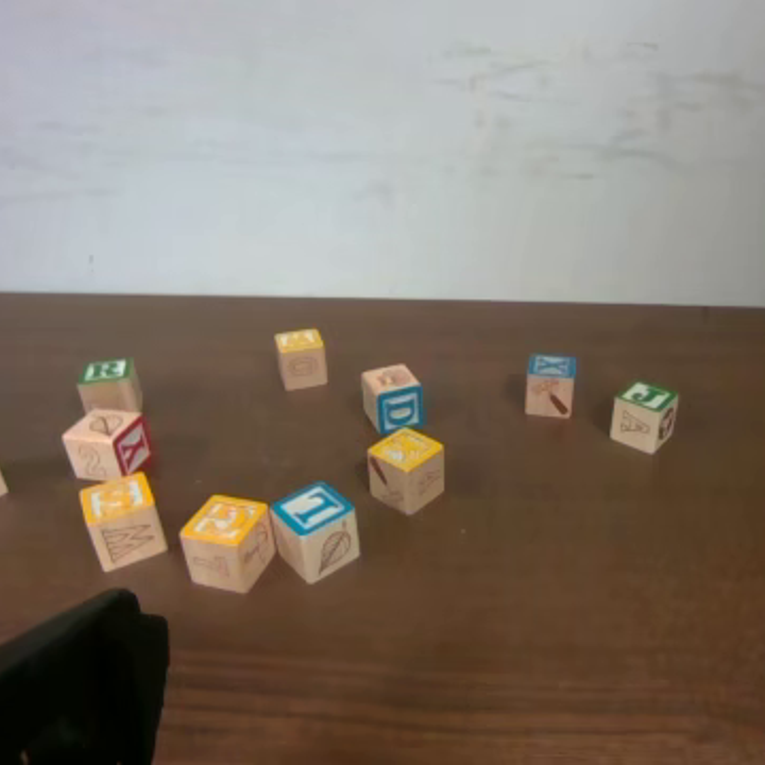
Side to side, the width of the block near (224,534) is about 44 mm.
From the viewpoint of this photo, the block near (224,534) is 319 mm away.
